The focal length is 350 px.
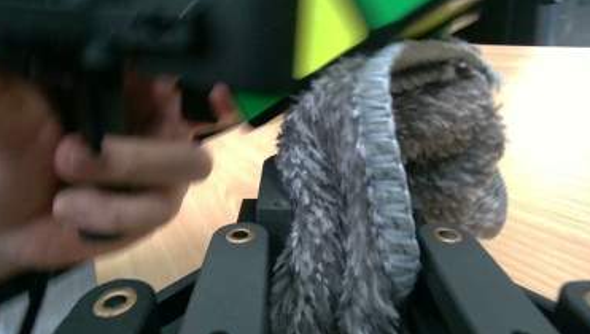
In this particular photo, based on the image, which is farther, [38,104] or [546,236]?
[546,236]

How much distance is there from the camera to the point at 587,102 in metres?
0.318

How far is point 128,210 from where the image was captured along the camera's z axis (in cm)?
14.2

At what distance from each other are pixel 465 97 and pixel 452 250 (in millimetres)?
45

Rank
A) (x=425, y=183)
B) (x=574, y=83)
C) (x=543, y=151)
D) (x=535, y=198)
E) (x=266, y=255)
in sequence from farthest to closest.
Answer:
(x=574, y=83) → (x=543, y=151) → (x=535, y=198) → (x=425, y=183) → (x=266, y=255)

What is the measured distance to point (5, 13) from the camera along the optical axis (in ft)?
0.226

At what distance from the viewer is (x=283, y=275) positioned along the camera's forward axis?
7.2cm

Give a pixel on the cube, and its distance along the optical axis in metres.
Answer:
[341,10], 0.070 metres

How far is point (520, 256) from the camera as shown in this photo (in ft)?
0.637

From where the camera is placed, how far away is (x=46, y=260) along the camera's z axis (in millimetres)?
145

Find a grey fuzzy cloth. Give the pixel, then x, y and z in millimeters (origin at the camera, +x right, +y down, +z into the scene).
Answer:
(388, 185), at (19, 4, 69)

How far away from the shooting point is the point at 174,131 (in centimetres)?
15.4

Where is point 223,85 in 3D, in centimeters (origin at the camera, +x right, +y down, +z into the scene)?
(-1.5, -1.7, 7.2)

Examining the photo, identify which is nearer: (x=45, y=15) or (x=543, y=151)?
(x=45, y=15)

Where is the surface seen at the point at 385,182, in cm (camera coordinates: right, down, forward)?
(1.8, 0.3, 6.9)

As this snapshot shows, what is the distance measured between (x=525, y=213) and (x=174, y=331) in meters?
0.230

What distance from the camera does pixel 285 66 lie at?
0.070 meters

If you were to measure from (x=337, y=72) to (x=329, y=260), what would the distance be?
1.84 inches
